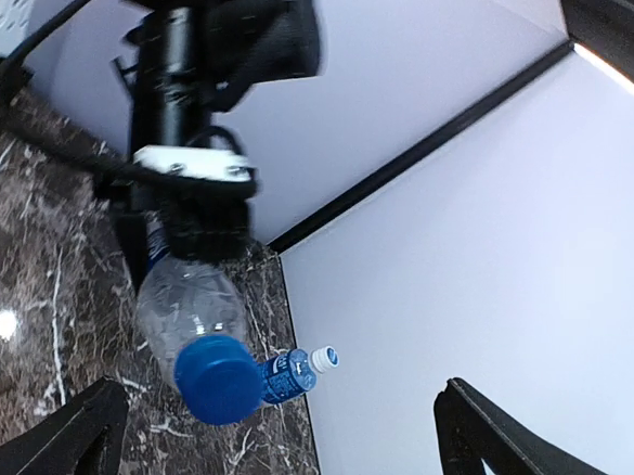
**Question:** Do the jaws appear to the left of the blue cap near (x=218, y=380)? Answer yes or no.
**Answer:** no

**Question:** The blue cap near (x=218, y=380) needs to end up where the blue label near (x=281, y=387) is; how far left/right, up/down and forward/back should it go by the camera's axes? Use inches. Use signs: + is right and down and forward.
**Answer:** +0.8, +6.7, +13.3

